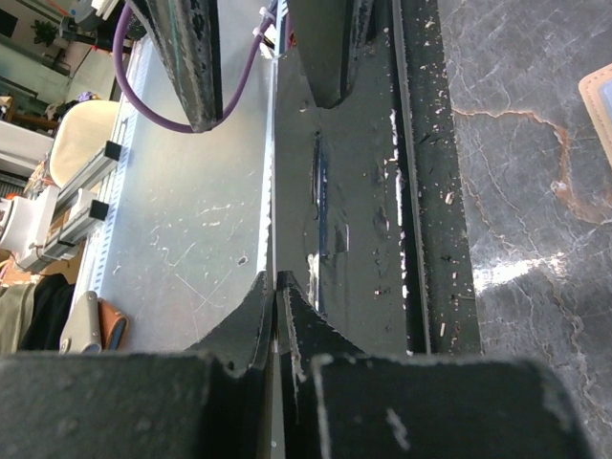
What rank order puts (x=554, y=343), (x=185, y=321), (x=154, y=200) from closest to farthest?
(x=554, y=343) → (x=185, y=321) → (x=154, y=200)

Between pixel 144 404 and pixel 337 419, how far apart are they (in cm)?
1.5

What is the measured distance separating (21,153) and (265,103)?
11.949ft

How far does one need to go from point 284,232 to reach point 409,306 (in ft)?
0.383

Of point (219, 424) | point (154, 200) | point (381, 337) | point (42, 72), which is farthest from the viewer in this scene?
point (42, 72)

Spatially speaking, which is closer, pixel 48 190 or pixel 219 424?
pixel 219 424

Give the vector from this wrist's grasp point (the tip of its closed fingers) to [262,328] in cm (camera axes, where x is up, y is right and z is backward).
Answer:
(-0.4, 0.1, 6.0)

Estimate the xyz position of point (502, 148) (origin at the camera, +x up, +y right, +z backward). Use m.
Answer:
(0.041, 0.098, -0.213)

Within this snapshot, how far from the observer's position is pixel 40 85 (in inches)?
195.01

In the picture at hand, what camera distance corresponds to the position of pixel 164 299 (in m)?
0.408

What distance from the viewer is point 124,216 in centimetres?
56.2

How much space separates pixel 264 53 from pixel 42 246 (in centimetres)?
62.4

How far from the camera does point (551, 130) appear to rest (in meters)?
0.199

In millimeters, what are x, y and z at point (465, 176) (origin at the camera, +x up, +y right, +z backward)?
(28, 83, -223)

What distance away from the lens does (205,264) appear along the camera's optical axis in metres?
0.375

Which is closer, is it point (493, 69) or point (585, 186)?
point (585, 186)

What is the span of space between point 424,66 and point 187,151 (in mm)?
295

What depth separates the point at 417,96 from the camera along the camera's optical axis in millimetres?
269

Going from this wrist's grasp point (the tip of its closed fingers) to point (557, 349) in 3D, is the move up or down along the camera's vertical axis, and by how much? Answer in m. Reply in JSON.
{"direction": "down", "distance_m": 0.031}

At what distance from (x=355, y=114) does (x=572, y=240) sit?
0.162 m

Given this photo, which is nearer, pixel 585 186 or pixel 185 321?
pixel 585 186

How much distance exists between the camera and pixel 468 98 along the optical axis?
0.772 ft

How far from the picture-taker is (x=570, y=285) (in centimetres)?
17.5

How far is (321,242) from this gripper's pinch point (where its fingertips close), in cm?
13.1

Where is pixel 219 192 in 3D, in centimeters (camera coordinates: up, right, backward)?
(3.6, -8.4, -39.6)

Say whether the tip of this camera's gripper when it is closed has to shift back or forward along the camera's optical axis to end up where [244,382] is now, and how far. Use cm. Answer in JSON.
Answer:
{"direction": "back", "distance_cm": 10.7}

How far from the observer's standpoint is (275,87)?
37.4 centimetres
